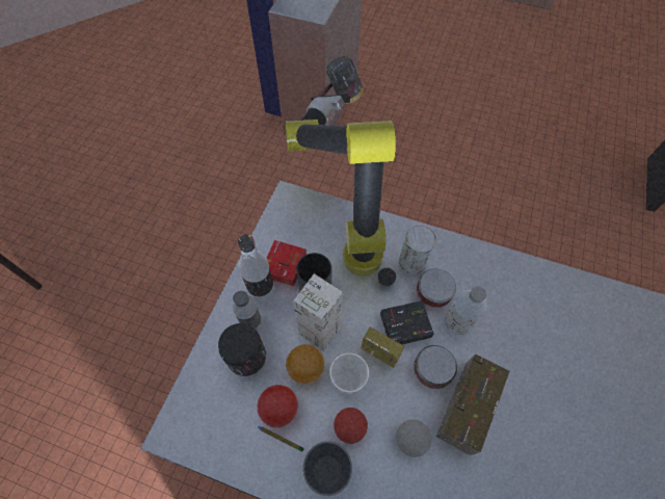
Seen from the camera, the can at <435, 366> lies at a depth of 93cm.
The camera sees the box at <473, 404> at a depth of 86cm.
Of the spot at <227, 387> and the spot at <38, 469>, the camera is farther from the spot at <38, 469>.
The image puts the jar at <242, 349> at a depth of 87cm.
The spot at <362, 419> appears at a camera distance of 86cm.
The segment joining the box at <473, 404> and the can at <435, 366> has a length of 11cm.
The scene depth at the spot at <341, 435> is 85cm.
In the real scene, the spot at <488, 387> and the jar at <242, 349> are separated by 48cm, point to point.
